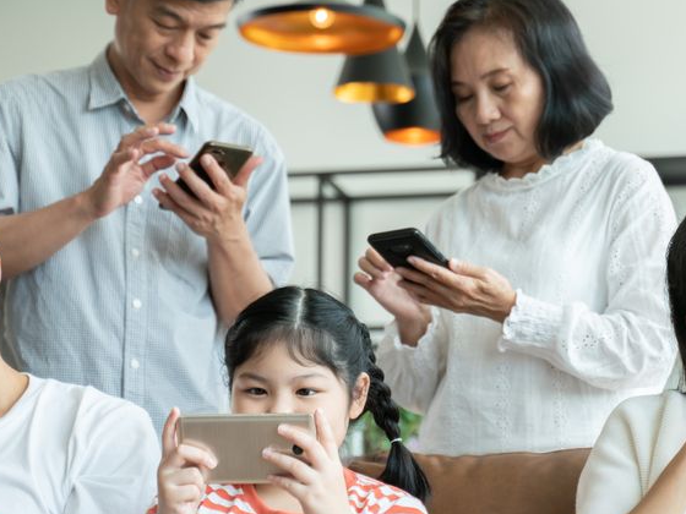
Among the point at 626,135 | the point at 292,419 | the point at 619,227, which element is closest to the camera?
the point at 292,419

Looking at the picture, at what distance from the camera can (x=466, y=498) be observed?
2104mm

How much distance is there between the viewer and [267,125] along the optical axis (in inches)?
230

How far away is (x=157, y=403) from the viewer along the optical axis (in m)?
2.47

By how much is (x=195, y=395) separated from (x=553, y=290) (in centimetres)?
62

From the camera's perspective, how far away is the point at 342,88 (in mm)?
4525

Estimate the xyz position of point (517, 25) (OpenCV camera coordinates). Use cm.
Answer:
(27, -36, 237)

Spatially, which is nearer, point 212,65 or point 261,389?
point 261,389

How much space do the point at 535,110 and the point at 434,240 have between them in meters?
0.31

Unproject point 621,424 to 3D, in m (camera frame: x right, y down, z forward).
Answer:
(0.36, 0.21, 1.94)

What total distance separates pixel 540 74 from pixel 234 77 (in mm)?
3692

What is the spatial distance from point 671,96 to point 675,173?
45cm

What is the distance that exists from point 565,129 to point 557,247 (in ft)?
0.61

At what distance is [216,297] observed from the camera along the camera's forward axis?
254 centimetres

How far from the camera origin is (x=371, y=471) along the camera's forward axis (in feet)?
6.95

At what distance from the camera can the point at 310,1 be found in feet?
12.4

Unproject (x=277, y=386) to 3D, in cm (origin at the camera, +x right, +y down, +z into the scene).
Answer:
(-8, 16, 185)

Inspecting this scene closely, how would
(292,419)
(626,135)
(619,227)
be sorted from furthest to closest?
(626,135) → (619,227) → (292,419)

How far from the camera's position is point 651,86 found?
5.56 meters

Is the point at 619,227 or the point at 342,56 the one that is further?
the point at 342,56

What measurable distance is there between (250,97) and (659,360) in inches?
152

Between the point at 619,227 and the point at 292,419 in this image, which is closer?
the point at 292,419

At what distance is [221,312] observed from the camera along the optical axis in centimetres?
253
